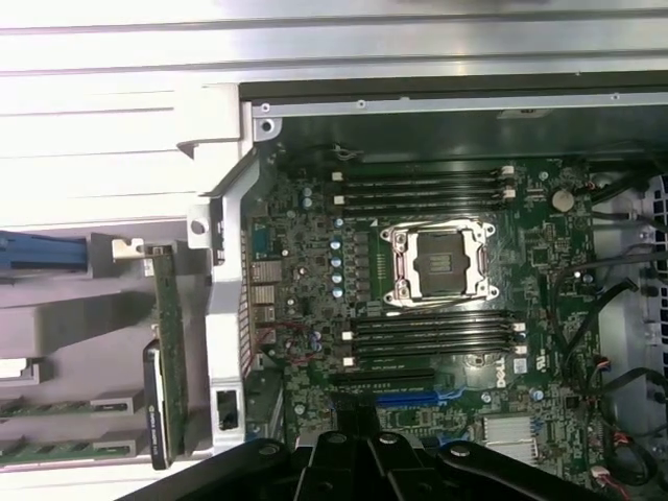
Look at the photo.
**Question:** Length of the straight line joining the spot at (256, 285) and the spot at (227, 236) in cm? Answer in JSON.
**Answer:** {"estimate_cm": 11.0}

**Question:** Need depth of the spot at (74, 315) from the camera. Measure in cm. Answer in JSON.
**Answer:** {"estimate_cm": 27.1}

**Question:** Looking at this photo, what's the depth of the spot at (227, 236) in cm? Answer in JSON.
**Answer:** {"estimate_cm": 22.5}

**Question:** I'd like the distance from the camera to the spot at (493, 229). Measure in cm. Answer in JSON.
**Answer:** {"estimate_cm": 36.4}

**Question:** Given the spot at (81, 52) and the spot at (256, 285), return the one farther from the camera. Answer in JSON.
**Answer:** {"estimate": "spot at (81, 52)"}

